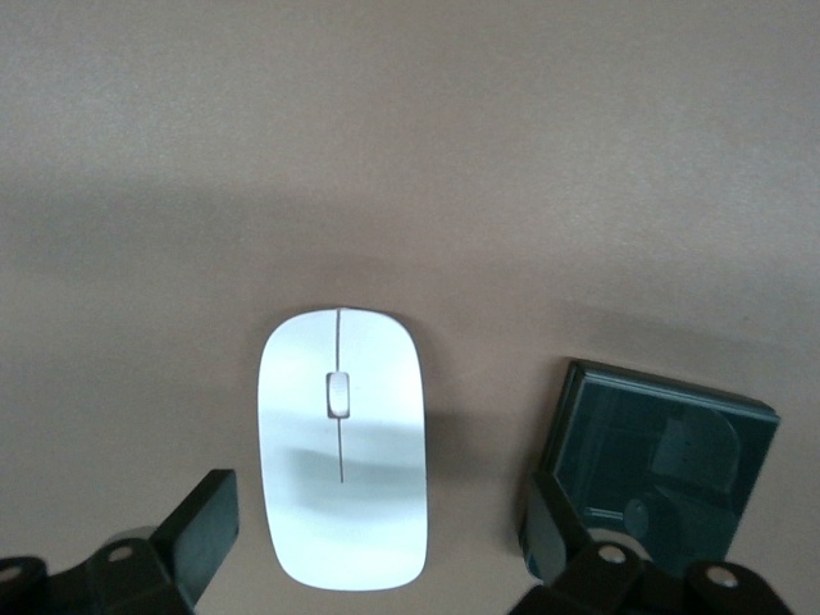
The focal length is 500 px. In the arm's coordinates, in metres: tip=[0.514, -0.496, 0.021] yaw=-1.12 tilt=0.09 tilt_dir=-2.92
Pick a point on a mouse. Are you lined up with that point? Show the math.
Mouse: pixel (342, 460)
Going straight down, the gripper lands at: (382, 500)
Offset right in the picture ≈ -0.012 m
Offset up in the picture ≈ 0.014 m
Picture right, in the arm's axes = (cos(yaw), sin(yaw)) = (cos(-1.12), sin(-1.12)) = (0.436, -0.900)
Picture up, in the arm's axes = (-sin(yaw), cos(yaw)) = (0.900, 0.436)
Move = offset right × picture right + offset up × picture up = -0.012 × (0.436, -0.900) + 0.014 × (0.900, 0.436) = (0.007, 0.017) m
Target = tip + move = (0.514, -0.496) + (0.007, 0.017) = (0.521, -0.479) m
Length of the move = √(0.007² + 0.017²) = 0.018 m
Lined up (within 0.02 m)? 0.018 < 0.02, so yes
